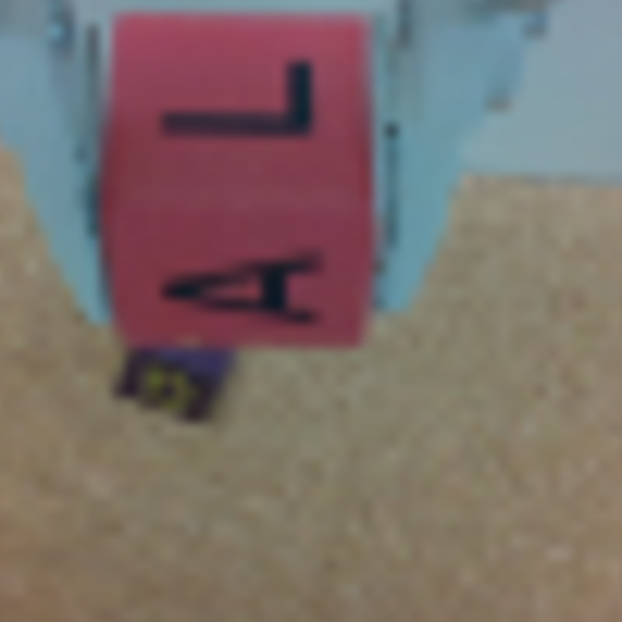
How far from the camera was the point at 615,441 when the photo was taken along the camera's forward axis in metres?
0.54

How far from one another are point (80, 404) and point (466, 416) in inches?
6.03

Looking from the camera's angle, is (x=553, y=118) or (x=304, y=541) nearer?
(x=304, y=541)

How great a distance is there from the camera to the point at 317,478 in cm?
49.0

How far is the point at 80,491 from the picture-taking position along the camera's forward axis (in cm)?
46.8

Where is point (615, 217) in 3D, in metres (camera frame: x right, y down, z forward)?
(0.143, -0.044, 0.617)

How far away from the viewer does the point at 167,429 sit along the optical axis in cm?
49.0

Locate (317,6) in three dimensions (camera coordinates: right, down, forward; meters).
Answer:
(0.003, -0.130, 0.550)

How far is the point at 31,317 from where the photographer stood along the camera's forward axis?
503mm

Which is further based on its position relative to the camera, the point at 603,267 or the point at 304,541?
the point at 603,267

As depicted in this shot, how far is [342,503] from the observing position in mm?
487

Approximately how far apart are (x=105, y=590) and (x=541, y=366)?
8.18 inches

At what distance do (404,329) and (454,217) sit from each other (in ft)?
0.23

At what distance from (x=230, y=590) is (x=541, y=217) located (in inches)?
9.49

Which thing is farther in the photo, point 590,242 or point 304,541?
point 590,242

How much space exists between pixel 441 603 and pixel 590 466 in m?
0.09

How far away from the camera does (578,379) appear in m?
0.55

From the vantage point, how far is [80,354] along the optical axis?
499mm

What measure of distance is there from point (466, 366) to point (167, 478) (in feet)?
0.45

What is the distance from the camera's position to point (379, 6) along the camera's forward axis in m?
0.56

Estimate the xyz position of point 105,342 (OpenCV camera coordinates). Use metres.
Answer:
(-0.079, 0.012, 0.505)
